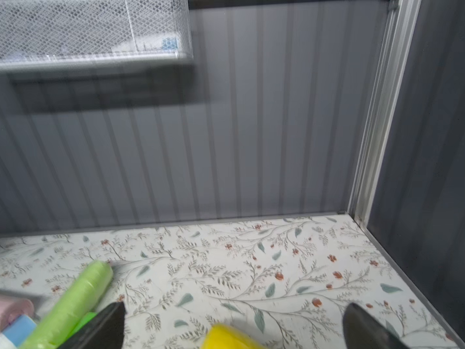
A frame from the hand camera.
**Question:** In the camera view, which horizontal direction from the green roll near 79,300 is the gripper in?
**Answer:** right

**Question:** Will the fingertips go beyond the green roll near 79,300 if the gripper is pushed forward 0.3 meters?
**Answer:** yes

